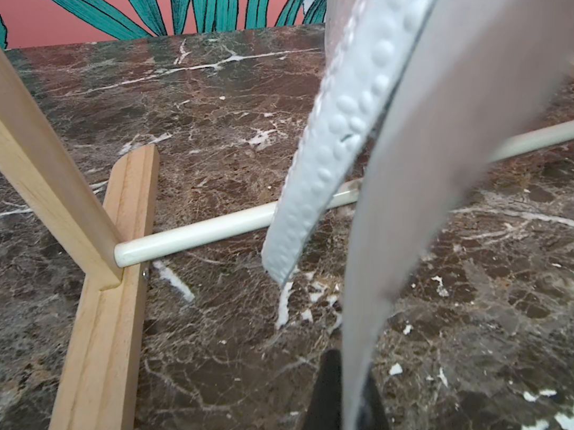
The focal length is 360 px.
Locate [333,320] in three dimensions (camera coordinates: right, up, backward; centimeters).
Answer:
(2.6, -5.1, -19.7)

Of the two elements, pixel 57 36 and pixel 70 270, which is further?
pixel 57 36

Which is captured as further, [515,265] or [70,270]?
[70,270]

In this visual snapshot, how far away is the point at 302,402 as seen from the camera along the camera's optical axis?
0.176 m

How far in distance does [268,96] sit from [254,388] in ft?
0.833

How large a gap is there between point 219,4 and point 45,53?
228 mm

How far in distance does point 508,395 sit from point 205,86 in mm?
358

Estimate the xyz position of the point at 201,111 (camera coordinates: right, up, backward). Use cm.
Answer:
(-8.1, 9.6, -35.4)

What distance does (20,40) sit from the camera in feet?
1.777

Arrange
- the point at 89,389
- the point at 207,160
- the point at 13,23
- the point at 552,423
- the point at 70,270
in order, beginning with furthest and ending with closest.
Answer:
the point at 13,23
the point at 207,160
the point at 70,270
the point at 89,389
the point at 552,423

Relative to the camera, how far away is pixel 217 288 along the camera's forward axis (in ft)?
0.731

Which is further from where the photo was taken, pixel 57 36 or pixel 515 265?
pixel 57 36

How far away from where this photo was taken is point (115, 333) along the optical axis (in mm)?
203

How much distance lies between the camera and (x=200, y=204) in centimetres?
27.1

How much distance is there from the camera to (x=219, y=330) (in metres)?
0.206

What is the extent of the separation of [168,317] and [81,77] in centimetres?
34.1

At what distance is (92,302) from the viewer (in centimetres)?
21.7

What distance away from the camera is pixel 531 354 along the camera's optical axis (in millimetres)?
166

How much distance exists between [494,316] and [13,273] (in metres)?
0.286

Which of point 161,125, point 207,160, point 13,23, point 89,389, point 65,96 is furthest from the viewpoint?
point 13,23

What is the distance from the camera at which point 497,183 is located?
23.7 cm

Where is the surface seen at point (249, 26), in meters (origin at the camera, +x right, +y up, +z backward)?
(-0.054, 0.261, -0.511)

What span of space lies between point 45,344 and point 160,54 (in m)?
0.342
